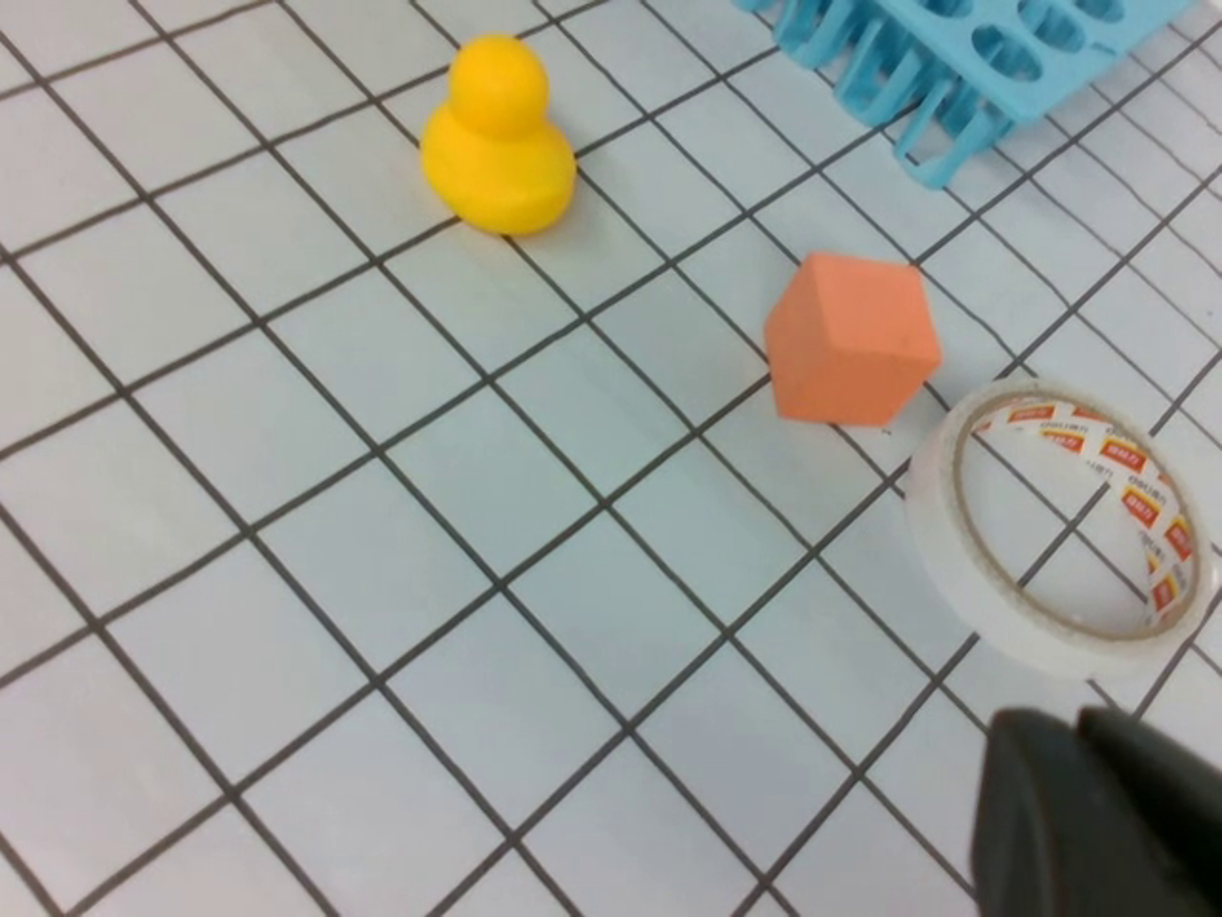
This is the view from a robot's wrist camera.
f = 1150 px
If you slide a sheet of paper up over the printed photo from its bottom edge, which of the orange cube at <850, 335> or the yellow duck gets hidden first?
(a) the orange cube (b) the yellow duck
a
After turning the printed photo 180 degrees, which side of the tape roll is the orange cube at <850, 335> on, right or left?
(a) left (b) right
b
Suppose the robot spins its wrist half a turn around the camera's viewing axis. Would the yellow duck then appear right or left of the tape roll?
(a) left (b) right
b
In 'from the camera, the yellow duck is on the ___ of the orange cube at <850, 335>', which option is correct, left or right?
(a) right (b) left
b
